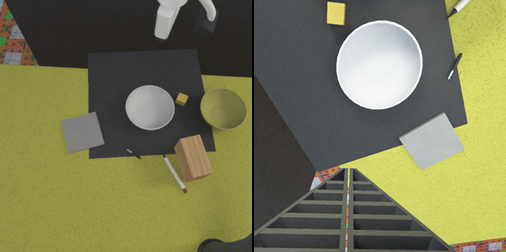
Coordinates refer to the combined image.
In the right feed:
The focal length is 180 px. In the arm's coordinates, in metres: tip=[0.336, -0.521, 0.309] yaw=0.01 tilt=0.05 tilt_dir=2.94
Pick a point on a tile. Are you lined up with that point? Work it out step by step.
Tile: pixel (432, 142)
Spot straight below the gripper: (360, 70)
Error right in the picture ≈ 0.174 m
Error up in the picture ≈ -0.150 m
Picture right, in the arm's axes = (cos(yaw), sin(yaw)) = (cos(0.01), sin(0.01)) = (1.000, 0.010)
Picture up, in the arm's axes = (-sin(yaw), cos(yaw)) = (-0.010, 1.000)
Move = error right * picture right + error up * picture up = 0.174 * (1.000, 0.010) + (-0.150) * (-0.010, 1.000) = (0.175, -0.148) m
Target = tip + move = (0.336, -0.521) + (0.175, -0.148) = (0.511, -0.669) m
Distance to move = sqrt(0.175^2 + (-0.148)^2) = 0.229 m
Lined up (within 0.02 m)? 0.229 >= 0.02, so no
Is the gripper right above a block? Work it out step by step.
Block: pixel (336, 13)
Spot straight below the gripper: (360, 70)
Error right in the picture ≈ -0.044 m
Error up in the picture ≈ 0.091 m
Picture right, in the arm's axes = (cos(yaw), sin(yaw)) = (cos(0.01), sin(0.01)) = (1.000, 0.010)
Picture up, in the arm's axes = (-sin(yaw), cos(yaw)) = (-0.010, 1.000)
Move = error right * picture right + error up * picture up = -0.044 * (1.000, 0.010) + 0.091 * (-0.010, 1.000) = (-0.045, 0.091) m
Target = tip + move = (0.336, -0.521) + (-0.045, 0.091) = (0.291, -0.430) m
Distance to move = sqrt((-0.045)^2 + 0.091^2) = 0.102 m
Lined up (within 0.02 m)? 0.102 >= 0.02, so no
